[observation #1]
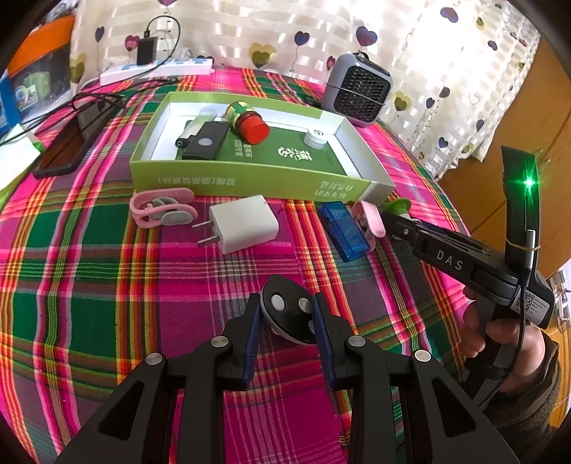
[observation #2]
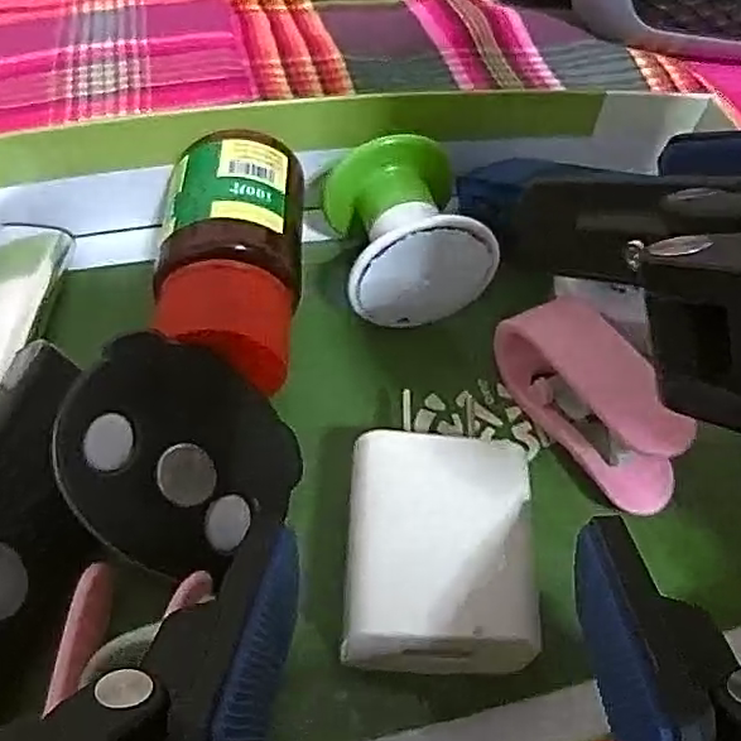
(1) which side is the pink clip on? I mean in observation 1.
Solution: left
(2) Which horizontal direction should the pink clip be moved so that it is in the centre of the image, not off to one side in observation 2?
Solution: left
